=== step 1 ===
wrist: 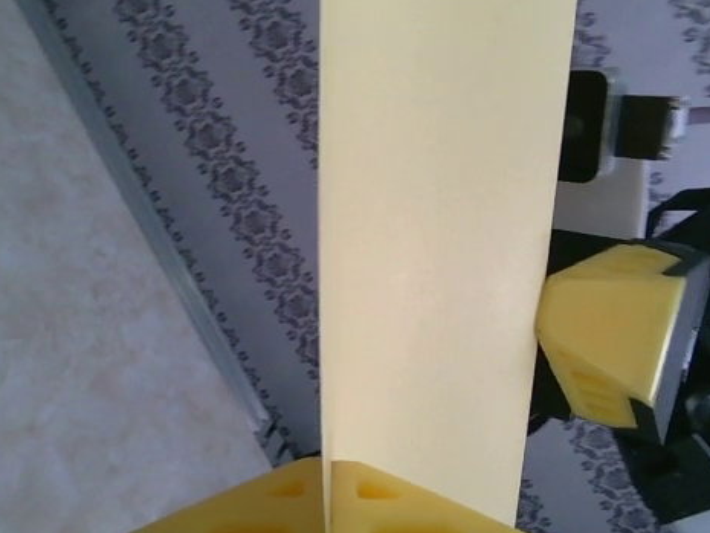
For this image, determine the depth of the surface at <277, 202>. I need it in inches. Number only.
28.5
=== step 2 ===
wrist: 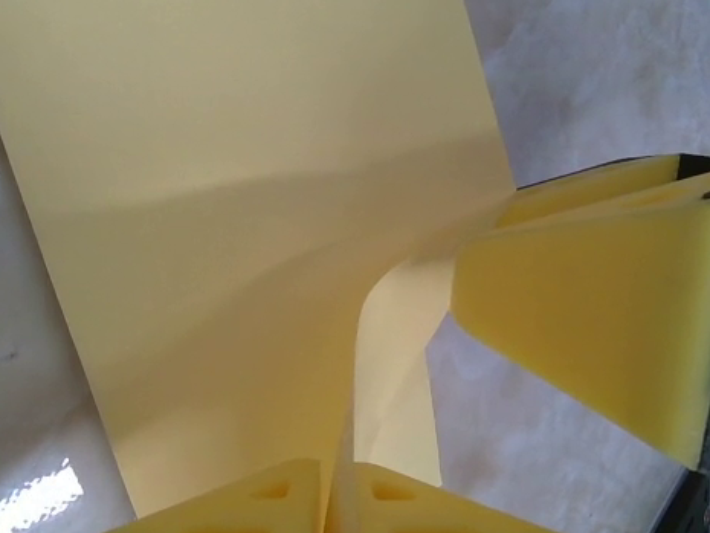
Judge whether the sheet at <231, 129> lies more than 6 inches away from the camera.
No.
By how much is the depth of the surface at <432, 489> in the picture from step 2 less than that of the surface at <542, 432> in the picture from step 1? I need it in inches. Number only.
25.9
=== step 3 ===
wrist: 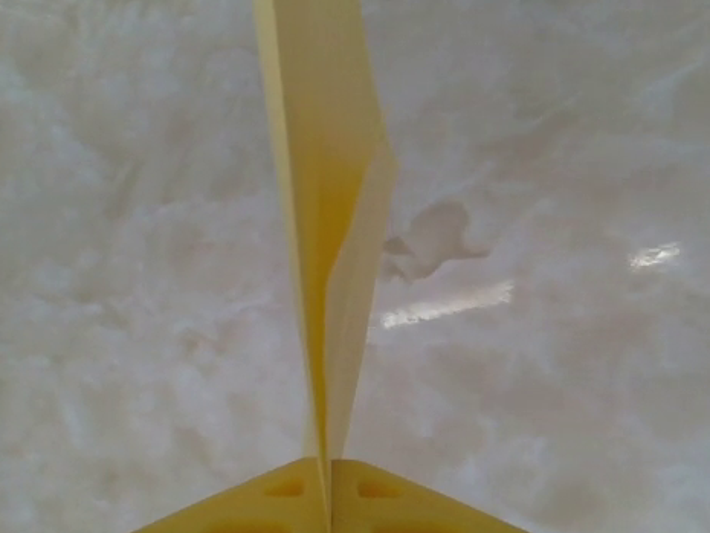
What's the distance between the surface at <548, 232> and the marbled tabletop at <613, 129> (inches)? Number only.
1.6
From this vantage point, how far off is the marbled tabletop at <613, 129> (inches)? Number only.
8.4
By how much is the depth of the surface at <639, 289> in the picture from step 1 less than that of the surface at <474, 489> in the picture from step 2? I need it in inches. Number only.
2.1
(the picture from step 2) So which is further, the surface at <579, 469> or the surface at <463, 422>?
surface at <579, 469>
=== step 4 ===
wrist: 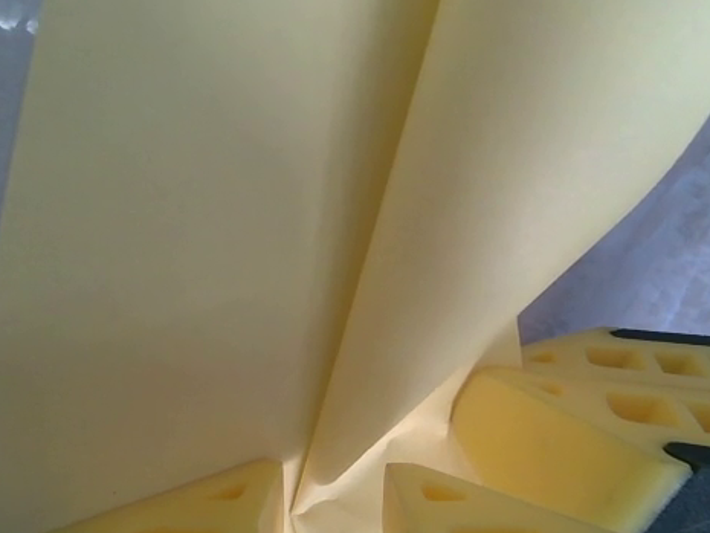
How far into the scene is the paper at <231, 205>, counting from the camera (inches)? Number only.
2.6
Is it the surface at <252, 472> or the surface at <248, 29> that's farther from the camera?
surface at <252, 472>
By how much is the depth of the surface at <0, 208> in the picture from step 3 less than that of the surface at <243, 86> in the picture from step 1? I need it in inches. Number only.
11.6
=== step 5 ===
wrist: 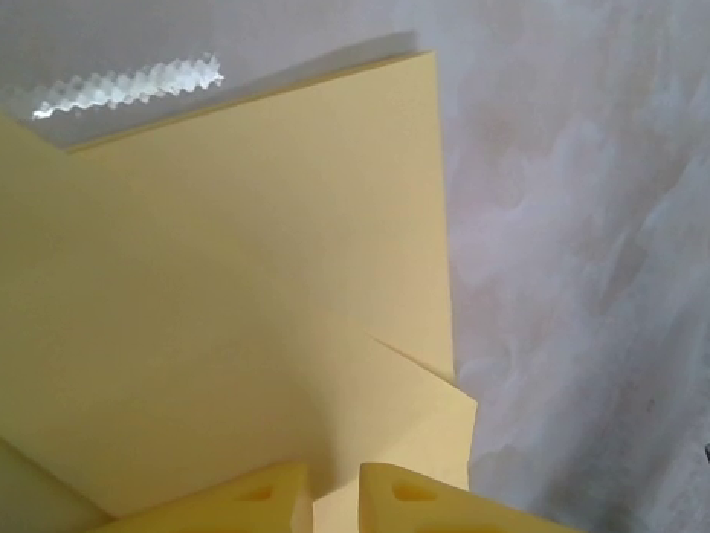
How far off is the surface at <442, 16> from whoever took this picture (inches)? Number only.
3.5
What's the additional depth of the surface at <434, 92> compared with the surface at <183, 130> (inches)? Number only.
1.0
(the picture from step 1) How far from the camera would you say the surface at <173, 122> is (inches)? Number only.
28.3
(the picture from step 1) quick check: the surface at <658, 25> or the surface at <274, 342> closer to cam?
surface at <658, 25>
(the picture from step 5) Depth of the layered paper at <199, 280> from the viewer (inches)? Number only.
2.8
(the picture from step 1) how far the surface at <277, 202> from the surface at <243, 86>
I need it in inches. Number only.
5.5
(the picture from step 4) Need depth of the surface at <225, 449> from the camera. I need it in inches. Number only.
3.1
